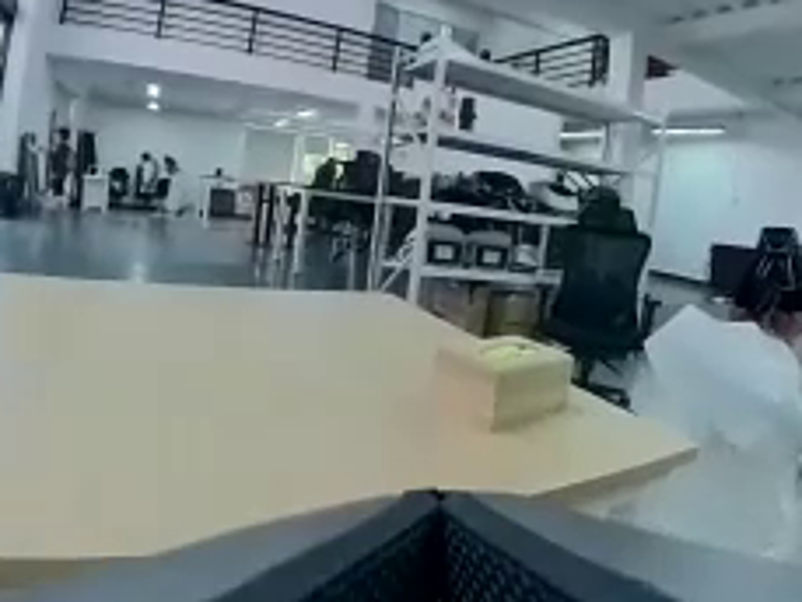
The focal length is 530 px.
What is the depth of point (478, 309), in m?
3.06
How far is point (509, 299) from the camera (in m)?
3.12
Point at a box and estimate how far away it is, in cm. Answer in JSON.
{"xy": [513, 383], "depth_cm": 62.2}
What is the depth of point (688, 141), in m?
5.16
